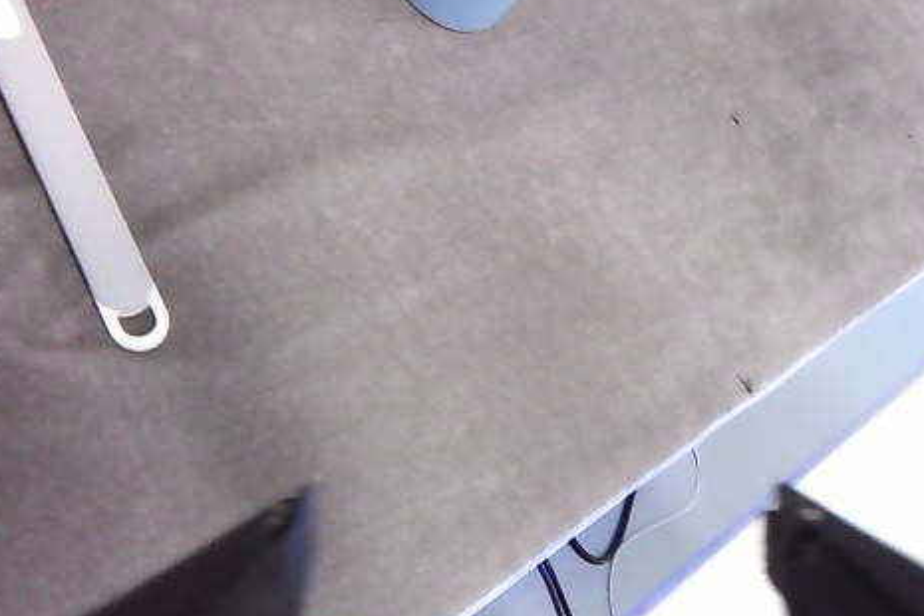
left or right of the gripper, the handle at pixel (34,94)?

Left

Would the gripper still be short of the handle at pixel (34,94) after advancing 10 inches in the direction it points?

No

